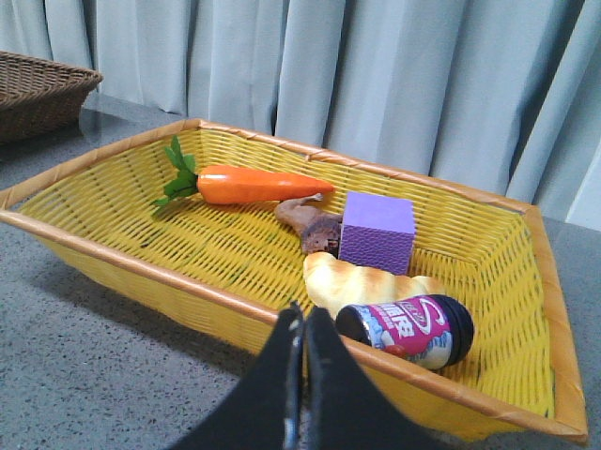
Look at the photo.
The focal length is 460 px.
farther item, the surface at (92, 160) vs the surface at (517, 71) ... the surface at (517, 71)
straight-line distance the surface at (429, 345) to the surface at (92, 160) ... 31.7 cm
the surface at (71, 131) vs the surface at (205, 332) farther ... the surface at (71, 131)
